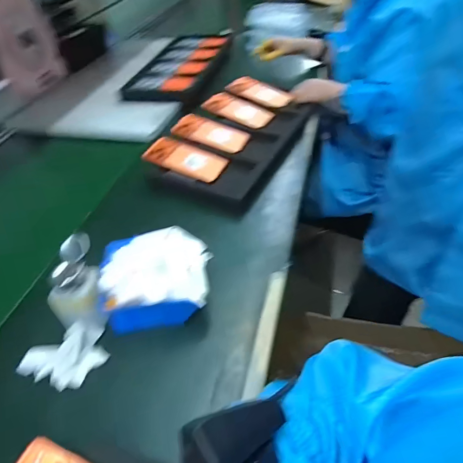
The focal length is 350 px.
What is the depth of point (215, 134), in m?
0.795
